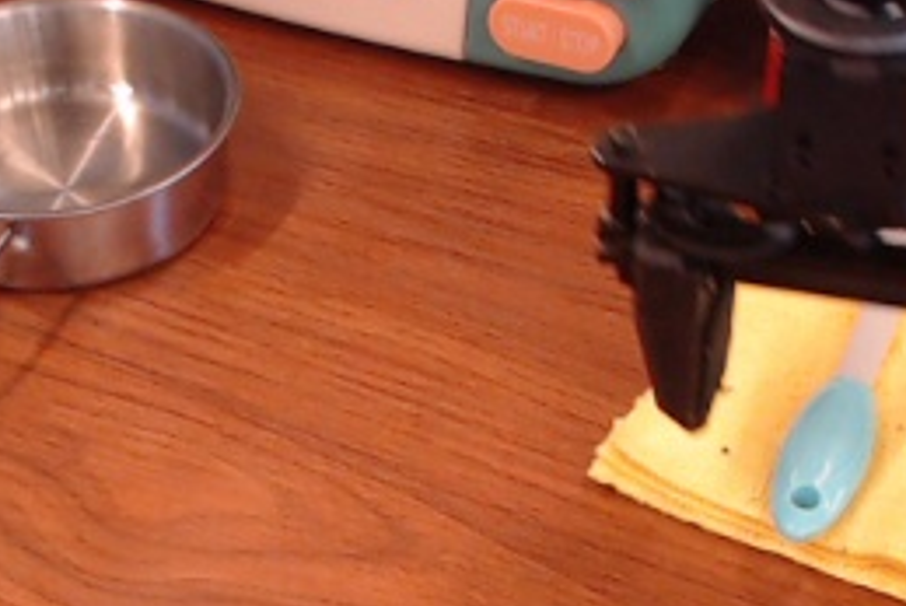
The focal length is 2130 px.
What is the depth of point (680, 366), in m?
0.445
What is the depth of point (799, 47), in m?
0.383
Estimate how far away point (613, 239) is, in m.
0.438
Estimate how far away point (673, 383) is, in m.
0.450
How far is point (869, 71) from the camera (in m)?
0.382
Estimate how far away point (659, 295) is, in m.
0.432
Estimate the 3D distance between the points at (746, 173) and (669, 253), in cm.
2.2
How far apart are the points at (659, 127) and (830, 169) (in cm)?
4.2
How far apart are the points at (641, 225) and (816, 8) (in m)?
0.068
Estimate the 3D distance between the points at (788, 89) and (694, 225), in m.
0.046
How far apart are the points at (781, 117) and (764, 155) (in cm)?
2.4
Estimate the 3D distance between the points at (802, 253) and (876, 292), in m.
0.017
